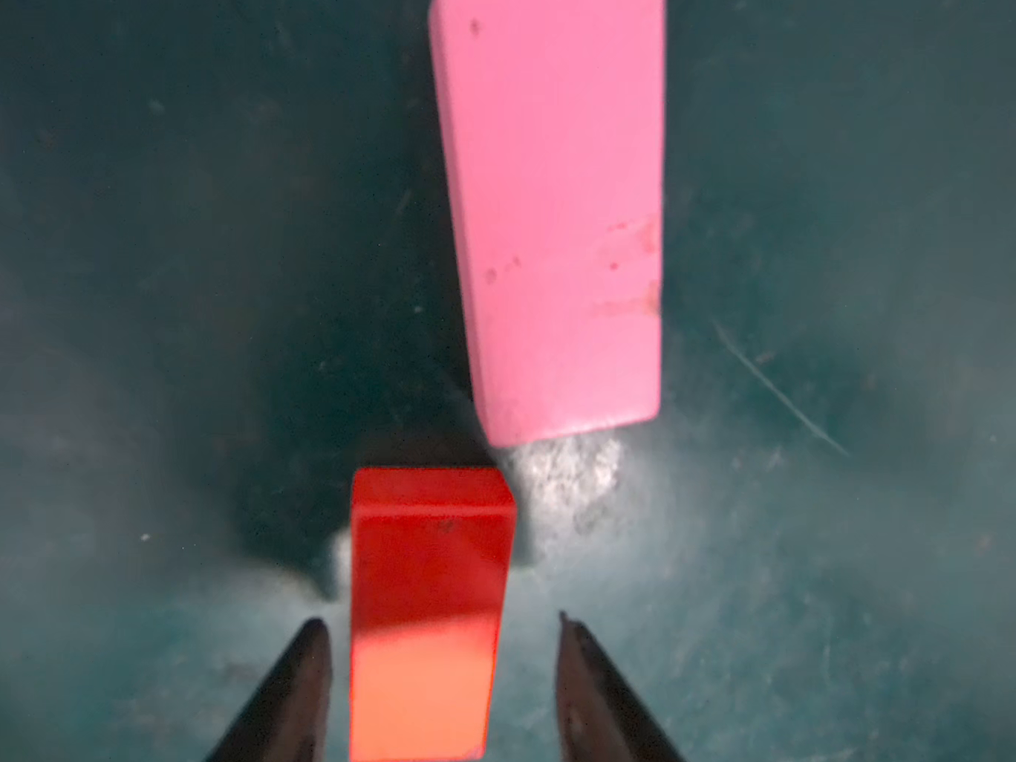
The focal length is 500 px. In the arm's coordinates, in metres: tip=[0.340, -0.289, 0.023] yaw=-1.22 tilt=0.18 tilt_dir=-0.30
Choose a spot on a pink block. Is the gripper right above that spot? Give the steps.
Pink block: pixel (553, 194)
Going straight down, the gripper lands at: (445, 656)
Offset right in the picture ≈ 0.015 m
Offset up in the picture ≈ 0.079 m
Picture right, in the arm's axes = (cos(yaw), sin(yaw)) = (cos(-1.22), sin(-1.22)) = (0.344, -0.939)
Picture up, in the arm's axes = (-sin(yaw), cos(yaw)) = (0.939, 0.344)
Move = offset right × picture right + offset up × picture up = 0.015 × (0.344, -0.939) + 0.079 × (0.939, 0.344) = (0.079, 0.013) m
New position = tip + move = (0.340, -0.289) + (0.079, 0.013) = (0.419, -0.276) m
Length of the move = √(0.079² + 0.013²) = 0.080 m
Lined up (within 0.02 m)? 0.080 ≥ 0.02, so no
